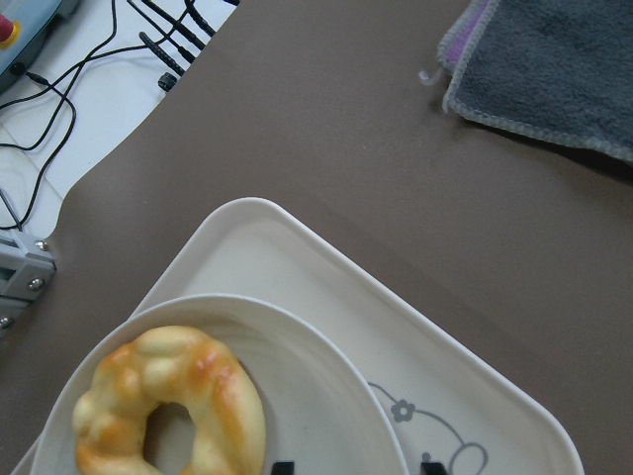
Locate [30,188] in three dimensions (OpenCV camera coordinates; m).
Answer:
(-0.323, -0.053, 0.513)

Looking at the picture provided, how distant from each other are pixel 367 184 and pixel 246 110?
0.10 meters

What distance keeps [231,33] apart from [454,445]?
0.941 feet

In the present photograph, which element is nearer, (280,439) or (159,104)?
(280,439)

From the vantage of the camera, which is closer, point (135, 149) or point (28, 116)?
point (135, 149)

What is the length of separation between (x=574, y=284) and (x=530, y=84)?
98 mm

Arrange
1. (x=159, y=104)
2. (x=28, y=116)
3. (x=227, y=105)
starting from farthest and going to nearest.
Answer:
1. (x=28, y=116)
2. (x=159, y=104)
3. (x=227, y=105)

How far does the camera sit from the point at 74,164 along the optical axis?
0.50 metres

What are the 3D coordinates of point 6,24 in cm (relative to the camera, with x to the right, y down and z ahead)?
(-36.7, -24.9, 53.5)

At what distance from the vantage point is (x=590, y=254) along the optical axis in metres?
0.20

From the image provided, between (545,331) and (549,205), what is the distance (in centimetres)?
5.8

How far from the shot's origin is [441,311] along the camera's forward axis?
219 mm

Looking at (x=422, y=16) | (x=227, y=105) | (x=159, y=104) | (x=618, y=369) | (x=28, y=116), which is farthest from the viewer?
(x=28, y=116)

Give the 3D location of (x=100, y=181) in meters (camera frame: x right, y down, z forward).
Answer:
(-0.152, -0.038, 0.319)

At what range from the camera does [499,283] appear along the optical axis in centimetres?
21.3

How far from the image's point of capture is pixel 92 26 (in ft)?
1.80

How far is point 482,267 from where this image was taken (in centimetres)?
21.7

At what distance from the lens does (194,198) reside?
28.9 cm

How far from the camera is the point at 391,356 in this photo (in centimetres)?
21.9

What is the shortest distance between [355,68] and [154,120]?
0.476ft

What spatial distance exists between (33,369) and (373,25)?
30.7 centimetres

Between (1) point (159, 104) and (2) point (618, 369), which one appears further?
(1) point (159, 104)

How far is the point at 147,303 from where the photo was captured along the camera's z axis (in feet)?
0.88
